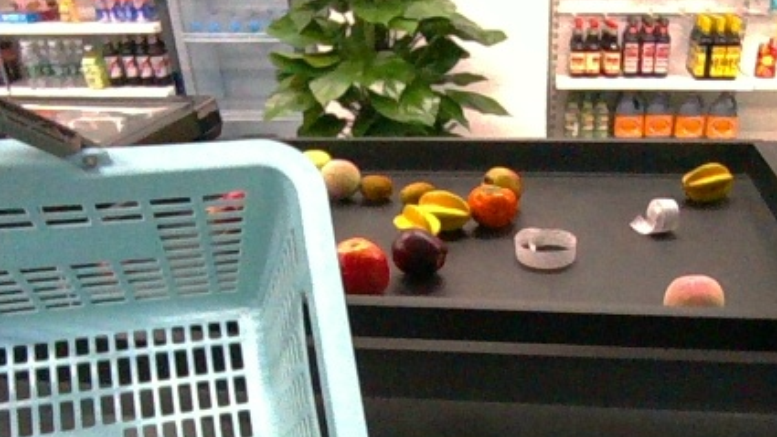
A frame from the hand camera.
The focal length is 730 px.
Before the grasp: does the glossy round red apple located at (417, 251) fit within a 4.4 inches grip aperture? Write 1 for yes and 0 for no.
1

Pick the farther one: the tape roll located at (543, 249) or the basket.
Measured from the camera, the farther of the tape roll located at (543, 249) and the basket is the tape roll.

